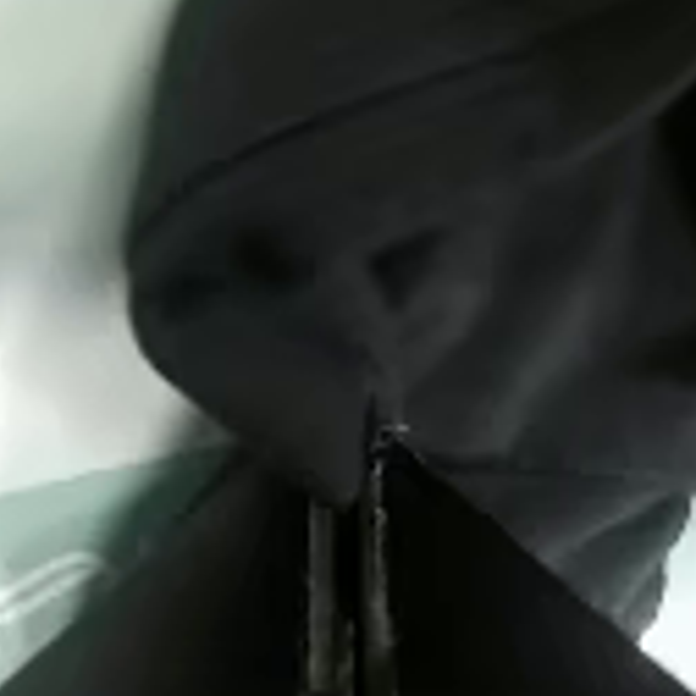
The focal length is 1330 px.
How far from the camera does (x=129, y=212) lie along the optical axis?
0.541 ft

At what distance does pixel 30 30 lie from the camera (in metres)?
0.14

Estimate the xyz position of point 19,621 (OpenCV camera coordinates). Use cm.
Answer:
(-4.7, 3.9, 19.5)

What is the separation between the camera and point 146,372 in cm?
18.4

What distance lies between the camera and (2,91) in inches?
5.56

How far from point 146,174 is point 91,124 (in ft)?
0.04

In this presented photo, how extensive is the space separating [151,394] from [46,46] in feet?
0.20

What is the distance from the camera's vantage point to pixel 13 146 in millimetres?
146

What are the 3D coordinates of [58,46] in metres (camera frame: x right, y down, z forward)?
(-0.031, -0.033, 0.143)

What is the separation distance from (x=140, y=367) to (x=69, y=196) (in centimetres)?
3.4

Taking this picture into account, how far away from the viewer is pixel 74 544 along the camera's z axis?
194mm

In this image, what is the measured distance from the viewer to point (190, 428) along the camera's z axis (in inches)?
7.82

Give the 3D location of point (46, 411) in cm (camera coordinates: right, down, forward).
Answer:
(-3.9, 0.8, 17.5)

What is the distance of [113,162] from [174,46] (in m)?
0.02

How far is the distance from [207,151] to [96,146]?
0.02 meters

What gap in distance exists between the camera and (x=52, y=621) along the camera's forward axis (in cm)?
20.0

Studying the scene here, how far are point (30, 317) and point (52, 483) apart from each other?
30 millimetres

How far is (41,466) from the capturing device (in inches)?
7.08
